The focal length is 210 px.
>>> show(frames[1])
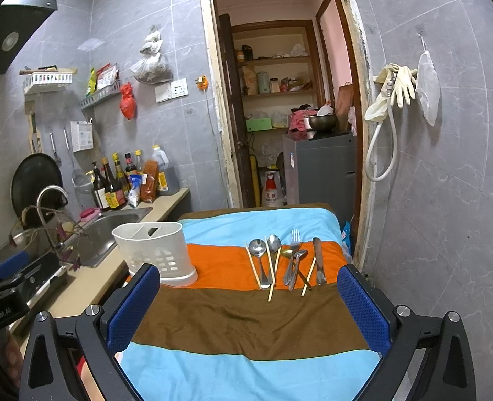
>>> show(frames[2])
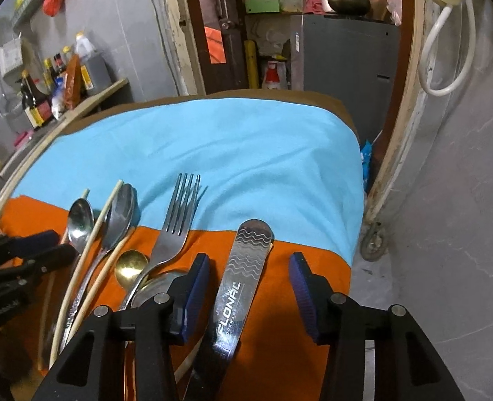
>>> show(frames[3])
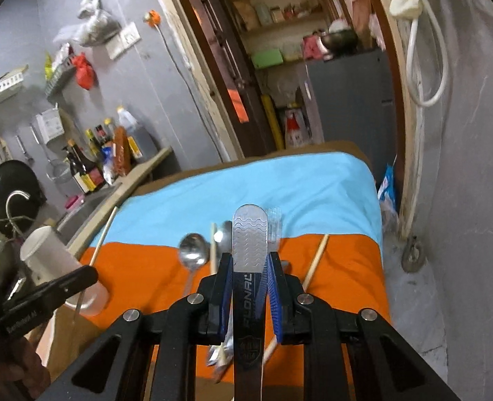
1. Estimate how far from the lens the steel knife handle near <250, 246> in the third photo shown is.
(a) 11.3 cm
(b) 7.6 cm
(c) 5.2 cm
a
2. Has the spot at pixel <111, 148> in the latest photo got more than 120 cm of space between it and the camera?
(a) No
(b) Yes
a
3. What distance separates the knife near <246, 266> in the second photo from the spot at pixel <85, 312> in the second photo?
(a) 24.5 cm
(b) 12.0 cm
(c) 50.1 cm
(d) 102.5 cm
b
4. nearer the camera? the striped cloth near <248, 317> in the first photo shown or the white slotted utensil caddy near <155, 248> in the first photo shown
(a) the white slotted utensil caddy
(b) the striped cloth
b
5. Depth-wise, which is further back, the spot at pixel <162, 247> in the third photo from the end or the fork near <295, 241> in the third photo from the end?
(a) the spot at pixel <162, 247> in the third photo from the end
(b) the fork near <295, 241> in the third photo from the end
b
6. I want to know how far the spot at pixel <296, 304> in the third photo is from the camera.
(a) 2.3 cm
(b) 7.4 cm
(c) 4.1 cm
b
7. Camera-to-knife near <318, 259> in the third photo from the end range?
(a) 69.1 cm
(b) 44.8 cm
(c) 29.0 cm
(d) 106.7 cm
b
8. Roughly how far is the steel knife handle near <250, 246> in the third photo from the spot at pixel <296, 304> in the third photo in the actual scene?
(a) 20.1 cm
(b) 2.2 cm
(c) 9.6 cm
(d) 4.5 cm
d
